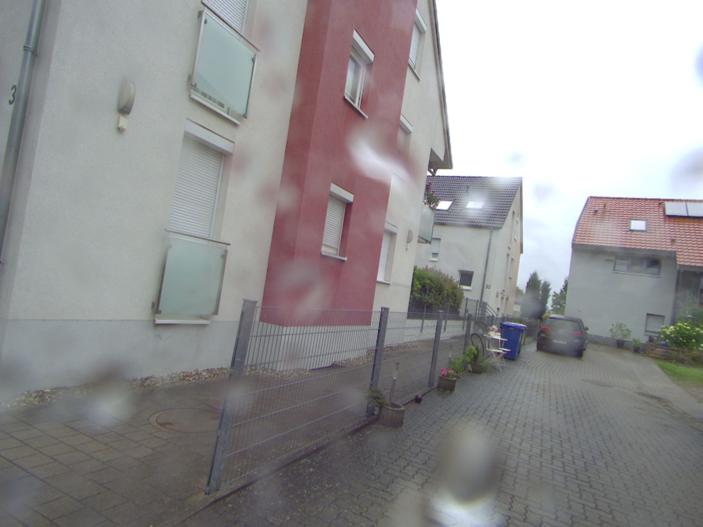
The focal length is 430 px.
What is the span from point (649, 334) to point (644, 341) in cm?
49

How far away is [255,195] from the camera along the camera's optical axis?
6.98 m

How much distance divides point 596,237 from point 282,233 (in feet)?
83.2

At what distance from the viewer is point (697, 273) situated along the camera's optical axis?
2288 centimetres

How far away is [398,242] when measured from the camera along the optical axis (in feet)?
39.9

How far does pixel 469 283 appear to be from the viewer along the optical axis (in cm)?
2795

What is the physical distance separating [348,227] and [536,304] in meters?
29.7

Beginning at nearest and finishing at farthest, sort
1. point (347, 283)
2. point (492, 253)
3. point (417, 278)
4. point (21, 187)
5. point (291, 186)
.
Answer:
point (21, 187) < point (291, 186) < point (347, 283) < point (417, 278) < point (492, 253)

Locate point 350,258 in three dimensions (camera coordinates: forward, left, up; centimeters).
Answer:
(883, 1, 9)

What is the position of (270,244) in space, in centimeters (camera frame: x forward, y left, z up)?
(739, 137, 30)

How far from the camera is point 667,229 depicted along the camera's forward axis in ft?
85.2

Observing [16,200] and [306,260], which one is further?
[306,260]

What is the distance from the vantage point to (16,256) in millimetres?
4238

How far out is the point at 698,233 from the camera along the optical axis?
984 inches

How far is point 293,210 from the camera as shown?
7286mm

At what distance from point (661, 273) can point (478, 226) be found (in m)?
11.0

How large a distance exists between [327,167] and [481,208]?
24.5m

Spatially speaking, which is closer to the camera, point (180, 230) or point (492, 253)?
point (180, 230)

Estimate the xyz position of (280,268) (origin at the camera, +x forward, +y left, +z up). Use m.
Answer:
(7.28, 1.17, -0.09)

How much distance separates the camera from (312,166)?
736cm

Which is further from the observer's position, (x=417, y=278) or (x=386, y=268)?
(x=417, y=278)

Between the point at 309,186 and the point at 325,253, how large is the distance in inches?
48.0

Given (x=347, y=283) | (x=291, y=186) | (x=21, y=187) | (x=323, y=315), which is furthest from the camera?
(x=347, y=283)
